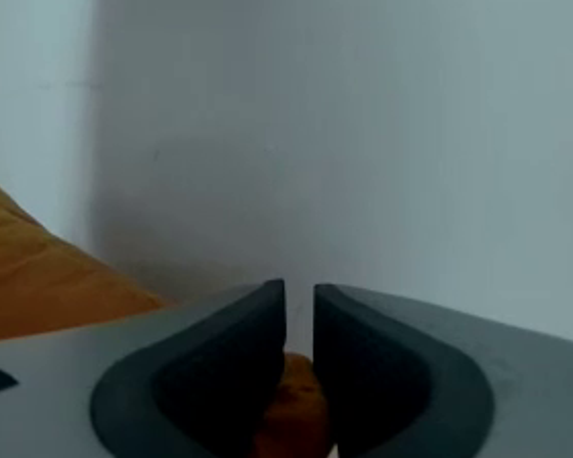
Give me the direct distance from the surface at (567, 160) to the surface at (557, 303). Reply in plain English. Straight-line distance, the surface at (567, 160) to the surface at (557, 303): 5.3 cm.
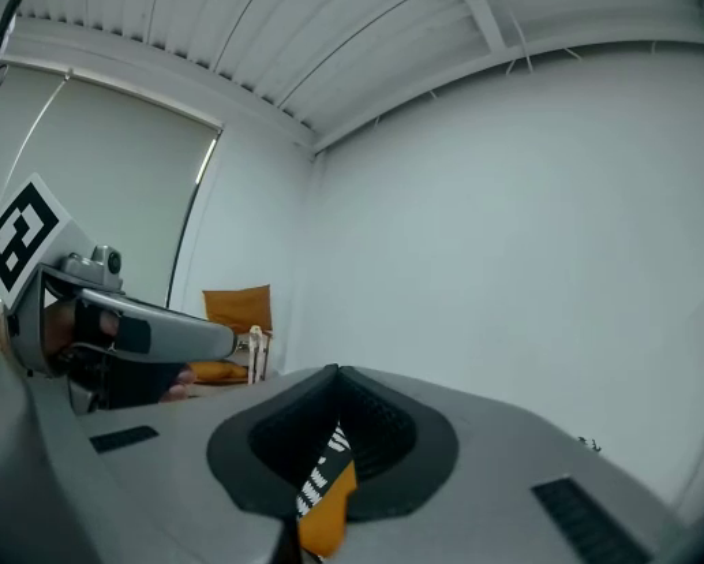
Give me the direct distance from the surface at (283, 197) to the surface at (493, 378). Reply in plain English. Straight-line distance, the surface at (283, 197) to the surface at (493, 378): 210.4 cm.
